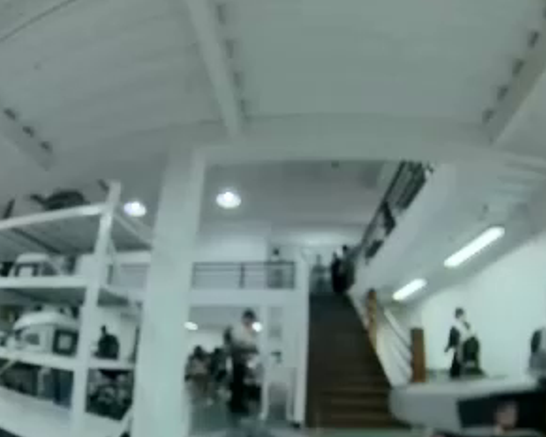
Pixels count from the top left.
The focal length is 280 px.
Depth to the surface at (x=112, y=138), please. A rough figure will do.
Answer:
2.3 m
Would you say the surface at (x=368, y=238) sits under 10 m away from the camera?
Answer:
Yes
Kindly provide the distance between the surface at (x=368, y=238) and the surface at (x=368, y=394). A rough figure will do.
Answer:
3.9 m
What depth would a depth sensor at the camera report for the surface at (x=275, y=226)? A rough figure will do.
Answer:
8.0 m
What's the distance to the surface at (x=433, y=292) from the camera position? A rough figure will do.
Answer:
4.9 m
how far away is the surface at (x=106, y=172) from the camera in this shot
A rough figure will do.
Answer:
2.4 m
